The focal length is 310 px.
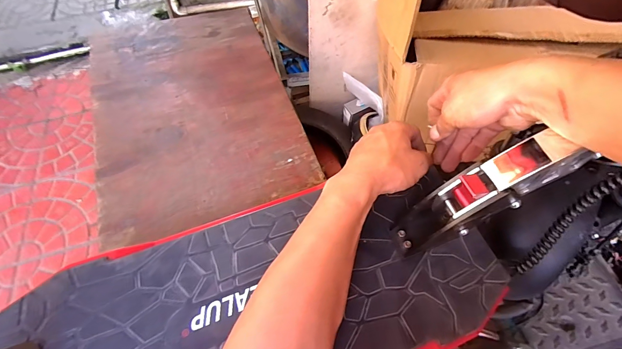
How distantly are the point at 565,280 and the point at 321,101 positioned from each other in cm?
78.2

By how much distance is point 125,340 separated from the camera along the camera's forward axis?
1.037 ft

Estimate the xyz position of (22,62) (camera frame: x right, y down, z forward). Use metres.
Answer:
(-1.113, -0.433, 1.235)

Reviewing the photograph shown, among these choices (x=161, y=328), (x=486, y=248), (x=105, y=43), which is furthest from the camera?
(x=105, y=43)

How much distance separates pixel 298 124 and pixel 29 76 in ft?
4.179

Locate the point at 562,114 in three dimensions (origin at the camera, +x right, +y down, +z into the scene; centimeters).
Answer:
(20.1, -4.8, 24.2)

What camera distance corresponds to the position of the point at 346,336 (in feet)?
1.040

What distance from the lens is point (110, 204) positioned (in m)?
0.474

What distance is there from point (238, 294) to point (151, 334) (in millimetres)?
93

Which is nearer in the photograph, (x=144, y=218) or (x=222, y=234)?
(x=222, y=234)

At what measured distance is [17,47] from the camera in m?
1.252

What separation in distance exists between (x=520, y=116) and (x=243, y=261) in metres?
0.325

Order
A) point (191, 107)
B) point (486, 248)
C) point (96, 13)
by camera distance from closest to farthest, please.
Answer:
point (486, 248) < point (191, 107) < point (96, 13)

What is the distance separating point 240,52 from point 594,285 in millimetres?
993

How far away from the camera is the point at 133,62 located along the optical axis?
2.097ft

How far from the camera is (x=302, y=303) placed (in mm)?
255

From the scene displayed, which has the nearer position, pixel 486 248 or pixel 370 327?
pixel 370 327

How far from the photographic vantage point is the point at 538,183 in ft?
1.020

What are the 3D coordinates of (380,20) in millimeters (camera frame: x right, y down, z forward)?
(151, -334, 668)

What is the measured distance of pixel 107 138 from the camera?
0.551 m

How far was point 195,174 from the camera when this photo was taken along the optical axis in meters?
0.510

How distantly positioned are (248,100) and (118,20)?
3.497ft

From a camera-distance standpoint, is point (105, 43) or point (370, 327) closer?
point (370, 327)
